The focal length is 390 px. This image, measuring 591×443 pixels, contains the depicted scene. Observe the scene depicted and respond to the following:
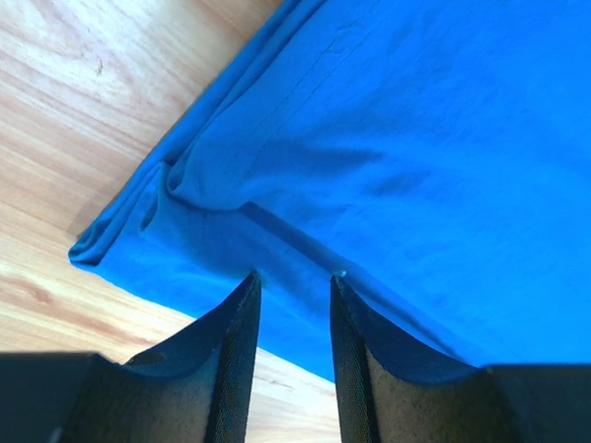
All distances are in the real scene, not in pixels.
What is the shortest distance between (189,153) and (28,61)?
5.3 centimetres

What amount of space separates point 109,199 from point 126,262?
0.082ft

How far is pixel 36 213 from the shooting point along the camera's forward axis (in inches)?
5.95

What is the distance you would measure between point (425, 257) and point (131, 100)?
5.74 inches

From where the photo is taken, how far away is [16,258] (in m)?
0.163

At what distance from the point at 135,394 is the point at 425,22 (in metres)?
0.130

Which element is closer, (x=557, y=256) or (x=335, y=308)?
(x=335, y=308)

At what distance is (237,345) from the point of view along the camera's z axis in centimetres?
8.7

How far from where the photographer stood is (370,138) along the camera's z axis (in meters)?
0.144

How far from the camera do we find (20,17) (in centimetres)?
11.1

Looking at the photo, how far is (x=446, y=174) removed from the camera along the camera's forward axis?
0.161 metres

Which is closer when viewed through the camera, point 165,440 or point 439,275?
point 165,440

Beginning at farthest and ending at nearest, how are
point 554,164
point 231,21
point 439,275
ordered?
point 439,275, point 554,164, point 231,21

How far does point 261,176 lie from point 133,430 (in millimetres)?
108

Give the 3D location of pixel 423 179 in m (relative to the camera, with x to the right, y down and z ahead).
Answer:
(0.052, -0.017, 0.160)

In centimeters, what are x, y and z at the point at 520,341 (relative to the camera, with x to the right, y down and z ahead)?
(15.4, 8.2, 26.2)

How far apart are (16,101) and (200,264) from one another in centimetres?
8.2

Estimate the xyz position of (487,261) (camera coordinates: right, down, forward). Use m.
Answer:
(0.100, 0.021, 0.202)

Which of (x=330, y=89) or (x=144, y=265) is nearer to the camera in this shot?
(x=330, y=89)

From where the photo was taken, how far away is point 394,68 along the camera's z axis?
0.131 m

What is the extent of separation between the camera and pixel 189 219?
0.147m

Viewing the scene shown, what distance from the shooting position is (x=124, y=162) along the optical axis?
14.3cm

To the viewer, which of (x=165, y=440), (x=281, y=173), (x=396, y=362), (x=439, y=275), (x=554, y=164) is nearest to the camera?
(x=165, y=440)
